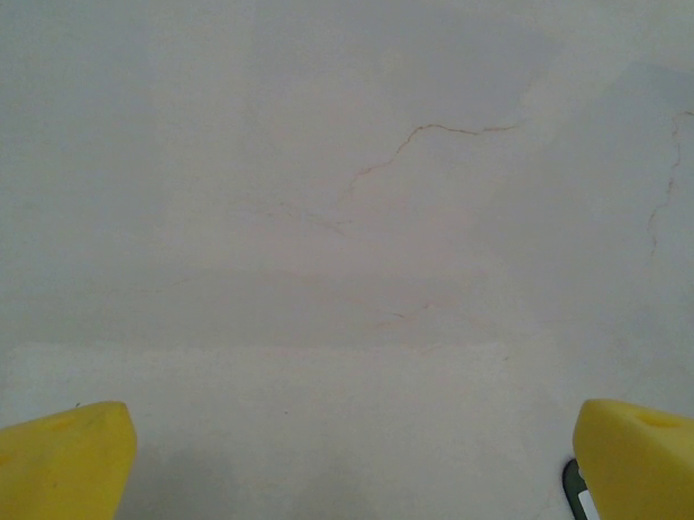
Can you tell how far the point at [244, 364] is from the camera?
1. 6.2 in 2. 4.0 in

1.

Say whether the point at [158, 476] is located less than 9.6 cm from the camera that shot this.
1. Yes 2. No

2.

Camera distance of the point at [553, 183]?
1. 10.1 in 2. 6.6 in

1.

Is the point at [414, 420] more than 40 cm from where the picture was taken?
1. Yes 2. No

2.

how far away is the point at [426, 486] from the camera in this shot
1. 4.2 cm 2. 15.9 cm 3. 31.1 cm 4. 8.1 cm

2.

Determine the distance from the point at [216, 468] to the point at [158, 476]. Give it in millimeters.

17 mm

